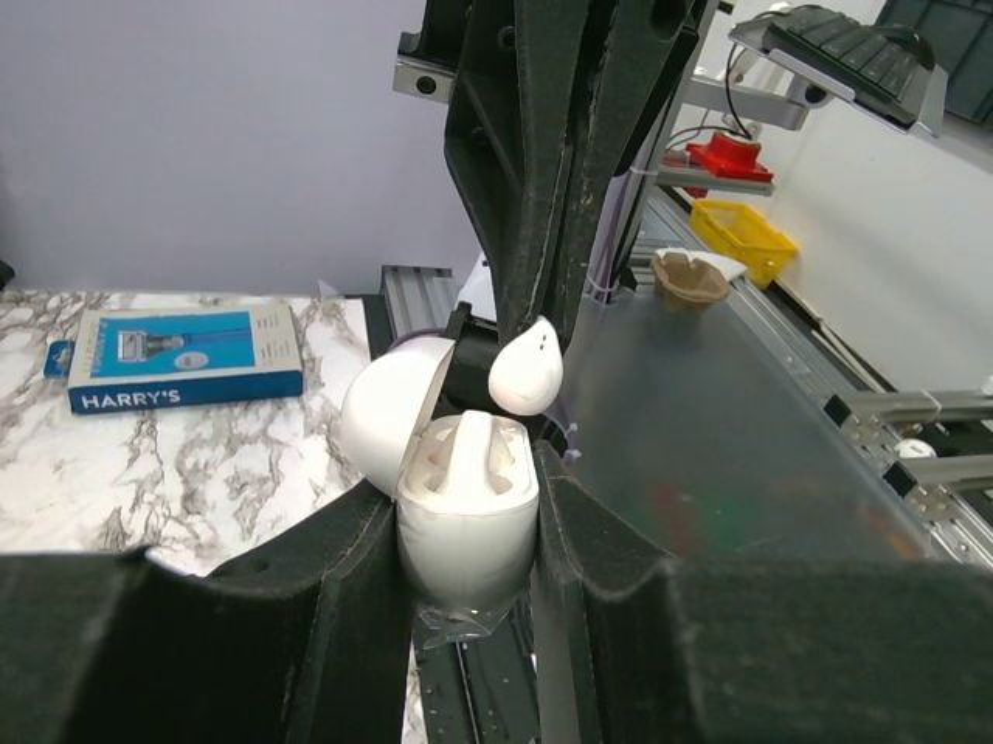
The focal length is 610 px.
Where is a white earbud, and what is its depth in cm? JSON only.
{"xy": [525, 372], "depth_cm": 13.2}
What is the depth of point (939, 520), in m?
0.640
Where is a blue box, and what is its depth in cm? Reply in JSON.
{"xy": [140, 360], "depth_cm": 54.1}
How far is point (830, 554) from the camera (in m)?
0.571
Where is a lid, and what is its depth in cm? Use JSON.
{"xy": [391, 399], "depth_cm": 9.9}
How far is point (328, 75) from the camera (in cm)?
62.2
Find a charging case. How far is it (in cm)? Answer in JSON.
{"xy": [460, 479], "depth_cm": 9.7}
